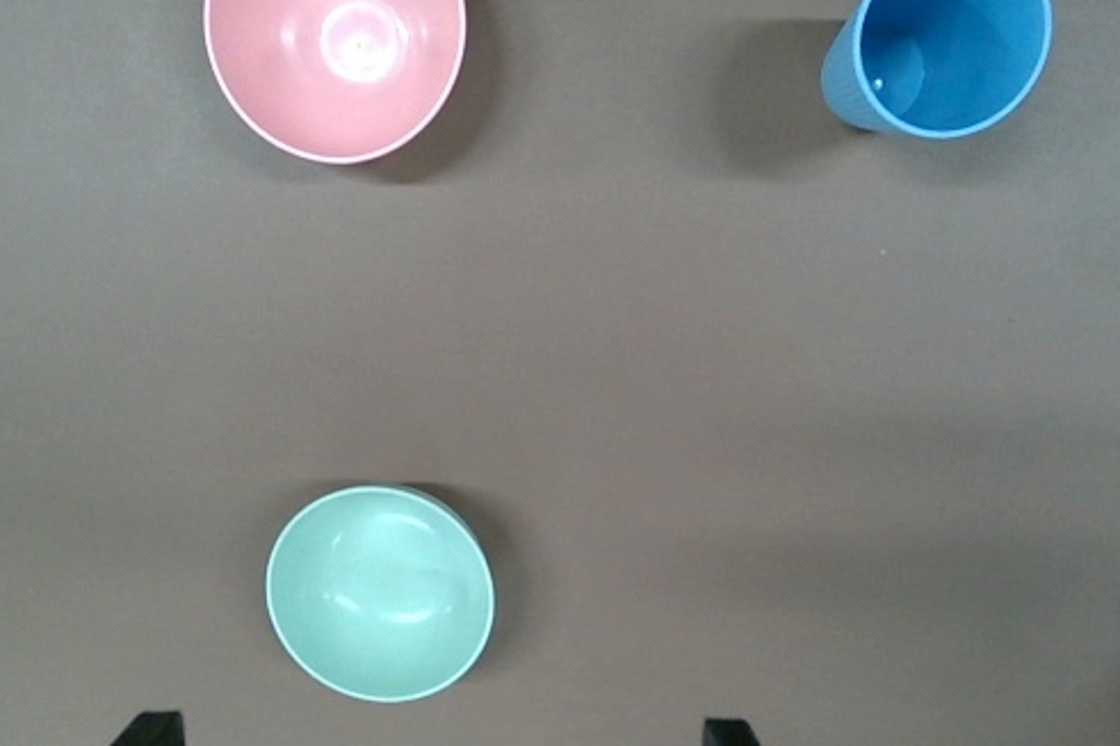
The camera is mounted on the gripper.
Query: Would the green bowl seen at [379, 585] go between two walls 26 cm apart? Yes or no?
Result: Yes.
Query: What is the depth value of the green bowl seen at [379, 585] (centimetres)? Just the number.
Result: 56.4
